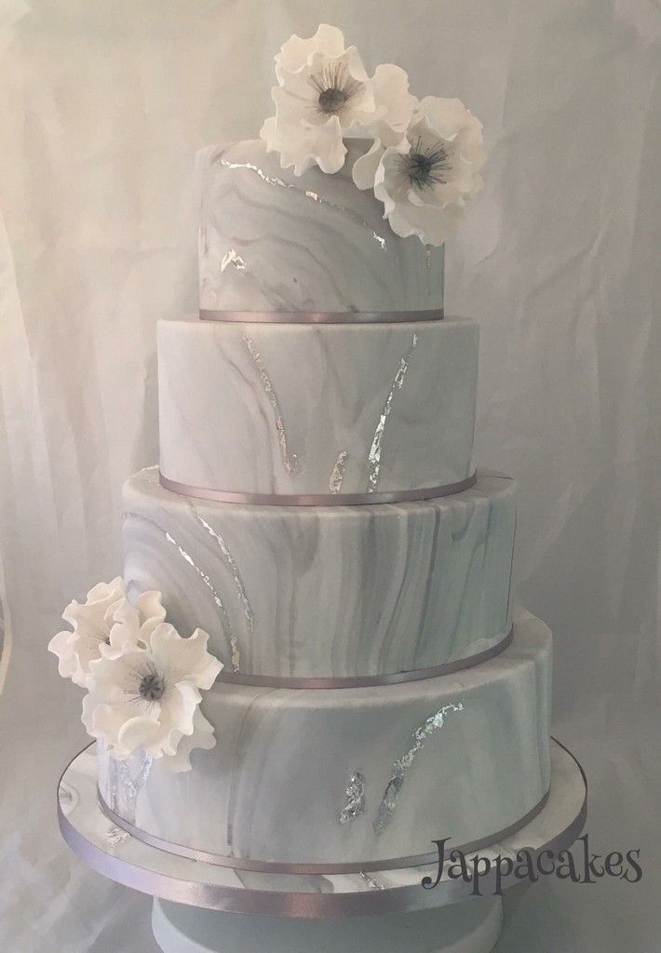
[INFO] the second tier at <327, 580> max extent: 254 millimeters
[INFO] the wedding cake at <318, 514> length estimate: 550 millimeters
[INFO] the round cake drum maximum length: 324 millimeters
